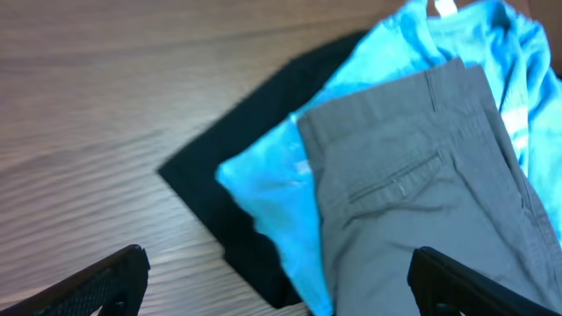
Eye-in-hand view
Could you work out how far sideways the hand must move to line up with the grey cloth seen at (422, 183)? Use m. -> Right 0.157 meters
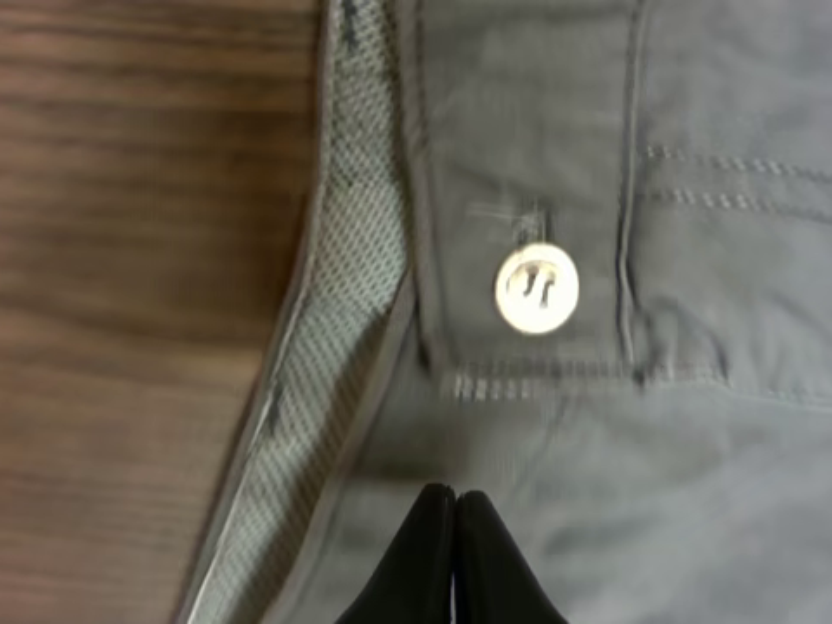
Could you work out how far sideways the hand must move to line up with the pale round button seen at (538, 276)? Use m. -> Right 0.016 meters
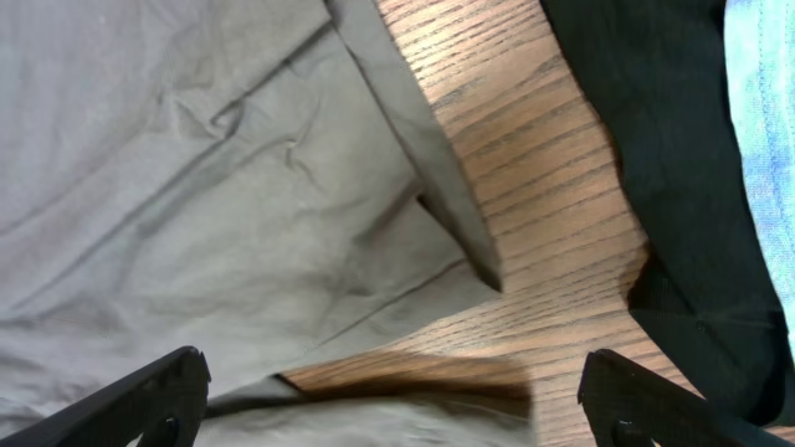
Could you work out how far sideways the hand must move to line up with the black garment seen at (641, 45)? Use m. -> Right 0.094 meters
